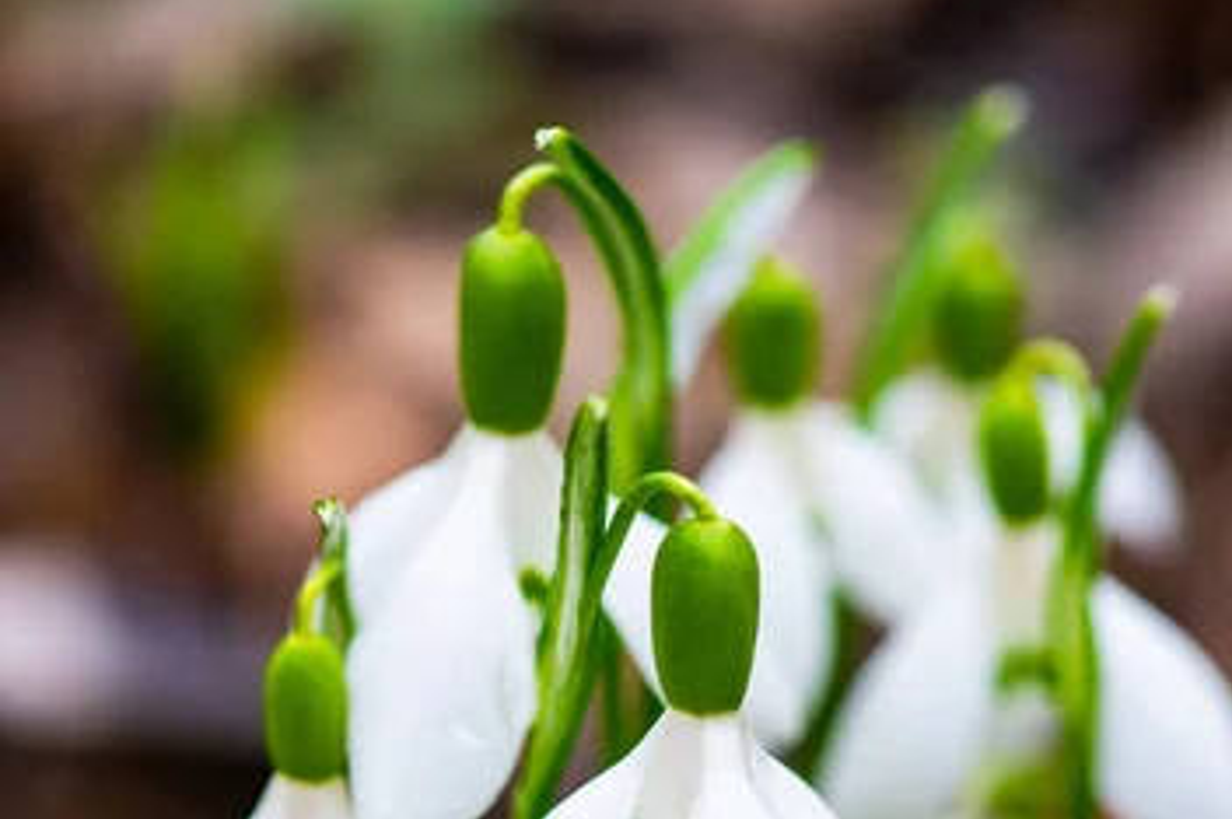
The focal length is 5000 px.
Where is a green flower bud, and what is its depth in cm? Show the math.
Location: (509, 330)
Opposite edges: (509, 432), (512, 229)
Size in pixels = sqrt((512 - 509)^2 + (432 - 229)^2) = 203 px
Physical size: about 1.1 cm
Depth = focal length * physical size / size in pixels = 5000 * 1.1 / 203 = 27.1 cm
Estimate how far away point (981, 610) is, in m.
0.29
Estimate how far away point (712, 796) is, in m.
0.24
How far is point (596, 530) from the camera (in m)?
0.24
